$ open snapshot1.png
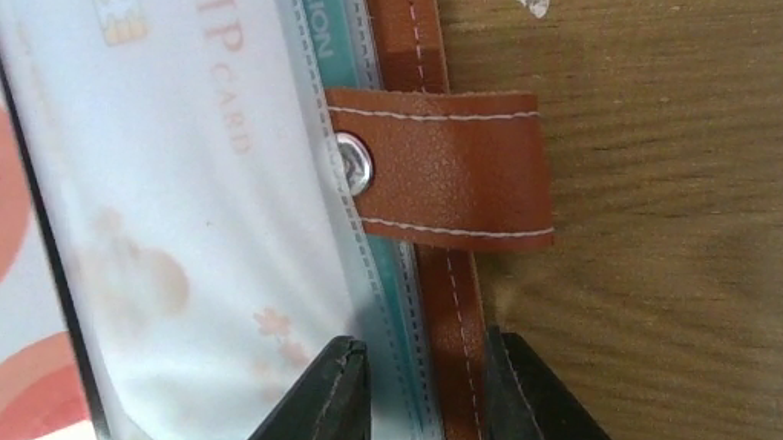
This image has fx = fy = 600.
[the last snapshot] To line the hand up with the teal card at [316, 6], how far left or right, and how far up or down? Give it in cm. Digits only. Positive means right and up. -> -1.6, +5.4
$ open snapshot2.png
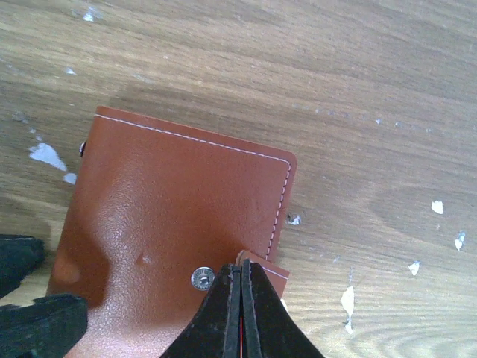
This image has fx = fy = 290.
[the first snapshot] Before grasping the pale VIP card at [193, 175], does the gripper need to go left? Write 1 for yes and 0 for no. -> 1
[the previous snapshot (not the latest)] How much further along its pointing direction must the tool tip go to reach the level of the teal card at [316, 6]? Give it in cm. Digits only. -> 1.5
